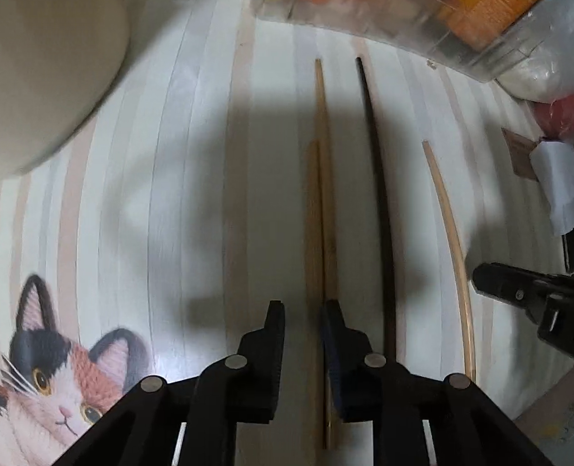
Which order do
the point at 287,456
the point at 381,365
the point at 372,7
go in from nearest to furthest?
the point at 381,365
the point at 287,456
the point at 372,7

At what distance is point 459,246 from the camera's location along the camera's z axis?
157 millimetres

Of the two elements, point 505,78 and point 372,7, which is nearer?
point 372,7

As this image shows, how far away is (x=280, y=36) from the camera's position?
0.514 ft

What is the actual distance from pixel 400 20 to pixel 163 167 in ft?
0.638

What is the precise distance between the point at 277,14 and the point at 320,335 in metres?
0.209

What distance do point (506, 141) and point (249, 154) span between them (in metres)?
0.230

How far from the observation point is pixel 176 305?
0.123 m

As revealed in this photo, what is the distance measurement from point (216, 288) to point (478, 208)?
0.181 meters

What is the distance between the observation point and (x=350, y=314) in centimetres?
13.7

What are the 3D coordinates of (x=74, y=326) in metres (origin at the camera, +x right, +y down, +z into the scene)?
(-0.114, 0.049, 0.110)

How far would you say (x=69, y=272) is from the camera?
113mm

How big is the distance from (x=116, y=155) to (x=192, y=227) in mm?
62

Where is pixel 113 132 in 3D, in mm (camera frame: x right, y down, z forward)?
(-99, -57, 128)

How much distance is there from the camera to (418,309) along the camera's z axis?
145 millimetres

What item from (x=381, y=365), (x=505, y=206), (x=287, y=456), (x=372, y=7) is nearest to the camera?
(x=381, y=365)

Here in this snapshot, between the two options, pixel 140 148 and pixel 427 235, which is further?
pixel 427 235

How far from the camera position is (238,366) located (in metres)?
0.073

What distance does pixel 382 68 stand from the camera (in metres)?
0.167

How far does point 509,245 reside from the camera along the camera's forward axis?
0.168m

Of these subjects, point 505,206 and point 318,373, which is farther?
point 505,206

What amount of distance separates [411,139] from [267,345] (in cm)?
15.1

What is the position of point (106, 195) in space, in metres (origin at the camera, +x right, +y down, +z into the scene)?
(-0.095, -0.020, 0.123)
